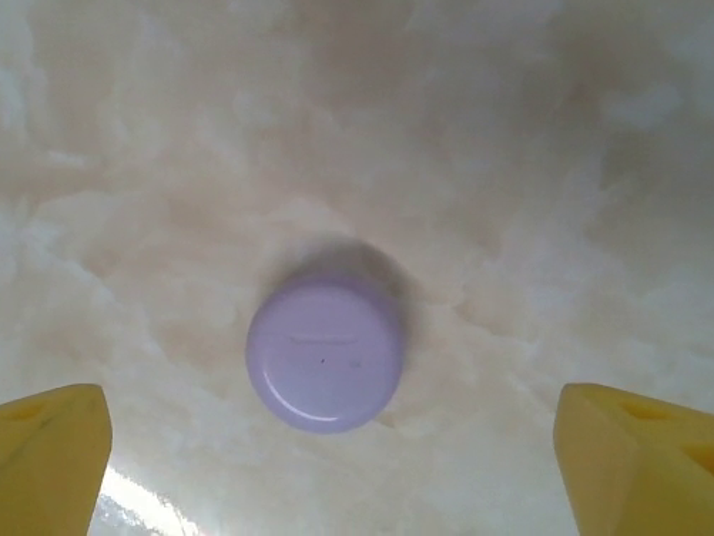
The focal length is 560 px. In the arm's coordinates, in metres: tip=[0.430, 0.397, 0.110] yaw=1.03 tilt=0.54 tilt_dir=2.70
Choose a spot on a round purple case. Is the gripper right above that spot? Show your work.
Round purple case: at (324, 339)
Where the gripper would land: (345, 339)
Error right in the picture ≈ -0.007 m
Error up in the picture ≈ -0.001 m
Picture right, in the arm's axes = (cos(yaw), sin(yaw)) = (cos(1.03), sin(1.03)) = (0.515, 0.857)
Picture up, in the arm's axes = (-sin(yaw), cos(yaw)) = (-0.857, 0.515)
Move = error right × picture right + error up × picture up = -0.007 × (0.515, 0.857) + (-0.001) × (-0.857, 0.515) = (-0.003, -0.007) m
Goal = tip + move = (0.430, 0.397) + (-0.003, -0.007) = (0.427, 0.390) m
Distance to move = √((-0.003)² + (-0.007)²) = 0.008 m
Lined up (within 0.02 m)? 0.008 < 0.02, so yes
